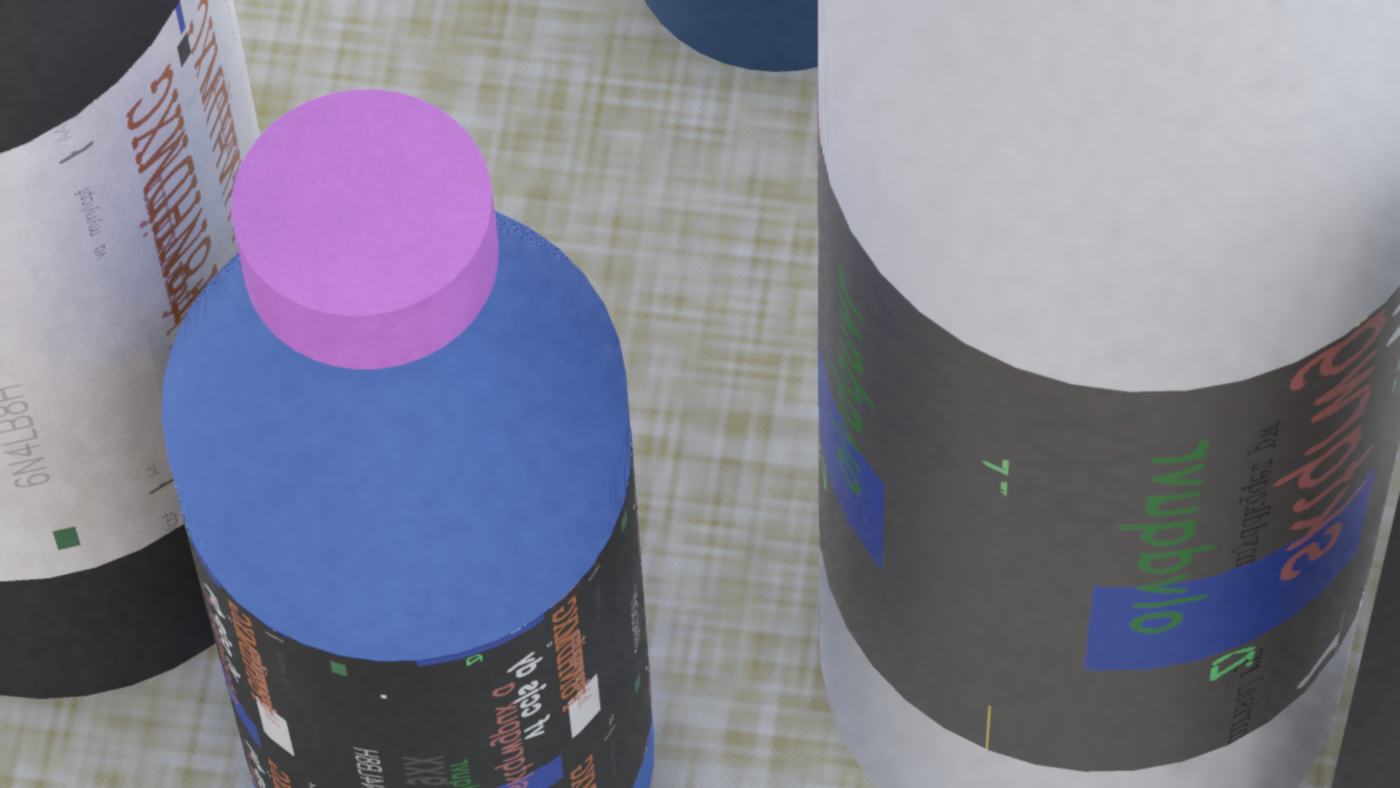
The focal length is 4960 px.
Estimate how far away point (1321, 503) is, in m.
0.61
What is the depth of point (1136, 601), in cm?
61.6
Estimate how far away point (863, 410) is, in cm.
61.1
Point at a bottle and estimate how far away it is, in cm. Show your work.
Position in the image: (409, 472)
Edge pixels: (170, 463), (630, 428)
Size in pixels = sqrt((630 - 170)^2 + (463 - 428)^2) = 461 px
Real size: about 5.6 cm
Depth = focal length * real size / size in pixels = 4960 * 5.6 / 461 = 60.3 cm
